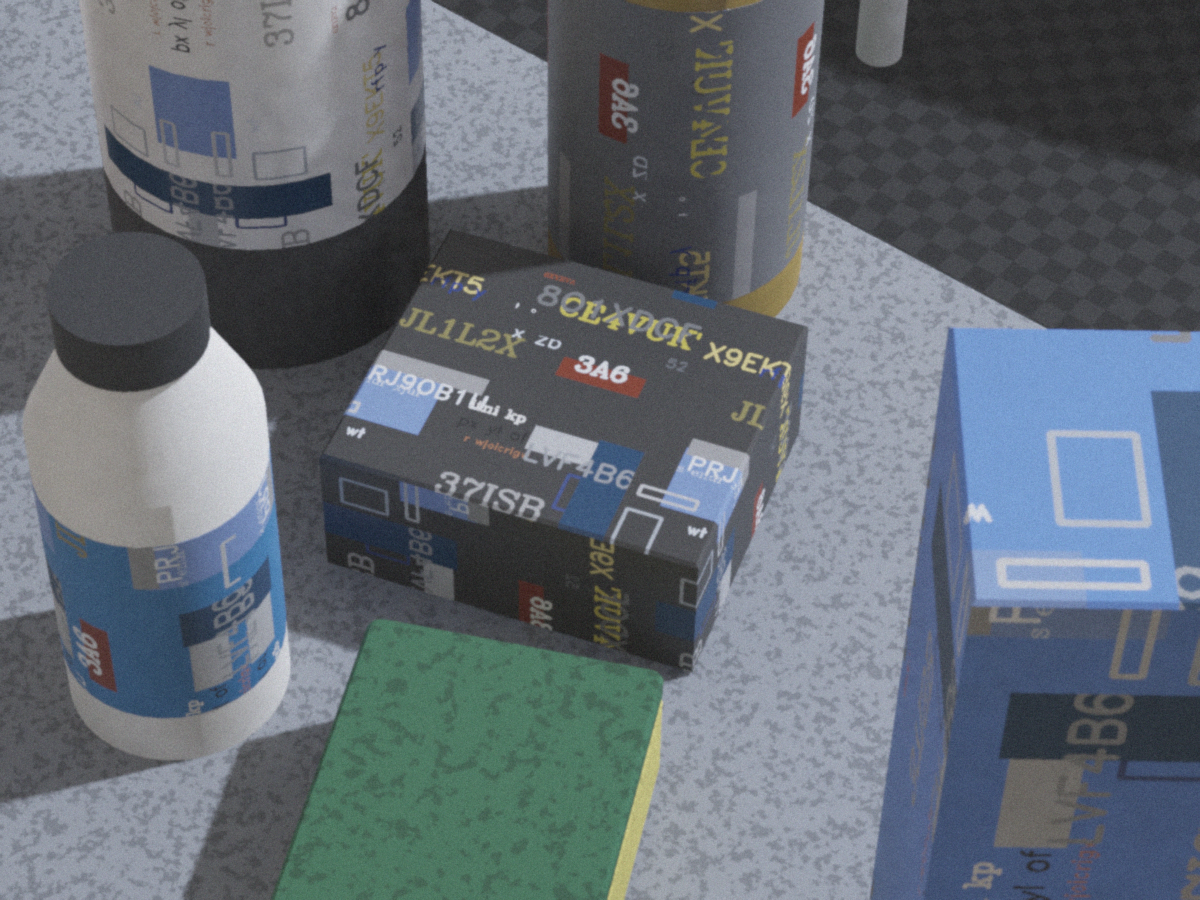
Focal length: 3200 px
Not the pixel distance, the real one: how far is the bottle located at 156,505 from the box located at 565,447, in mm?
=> 107
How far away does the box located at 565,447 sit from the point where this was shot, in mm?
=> 689
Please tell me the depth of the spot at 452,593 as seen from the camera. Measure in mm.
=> 706
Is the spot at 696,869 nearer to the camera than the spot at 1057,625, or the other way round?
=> spot at 1057,625
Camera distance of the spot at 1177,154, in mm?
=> 1888
